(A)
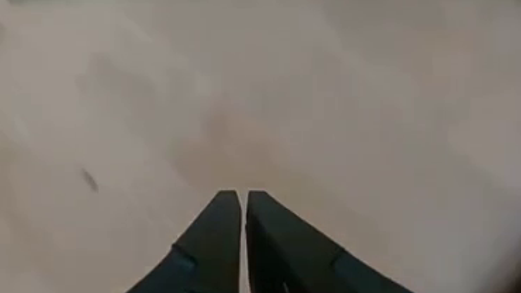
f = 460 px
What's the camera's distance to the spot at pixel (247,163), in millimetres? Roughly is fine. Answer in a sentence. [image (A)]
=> The distance from the camera to the spot at pixel (247,163) comes out to 240 mm.
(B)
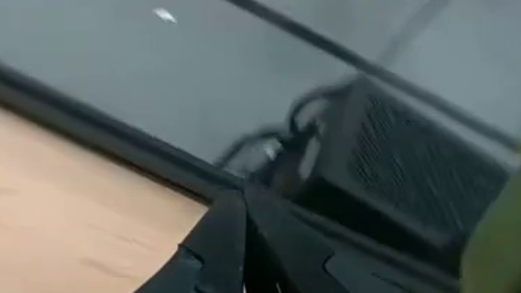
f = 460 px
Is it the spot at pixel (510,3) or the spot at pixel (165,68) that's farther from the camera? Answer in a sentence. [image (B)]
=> Between the spot at pixel (510,3) and the spot at pixel (165,68), the object deeper in the scene is the spot at pixel (510,3).
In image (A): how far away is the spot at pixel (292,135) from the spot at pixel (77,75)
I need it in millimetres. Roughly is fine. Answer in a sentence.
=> A straight line from the spot at pixel (77,75) to the spot at pixel (292,135) would be 122 mm long.
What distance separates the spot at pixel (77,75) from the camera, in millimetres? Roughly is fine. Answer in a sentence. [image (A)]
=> From the lens, the spot at pixel (77,75) is about 241 mm away.
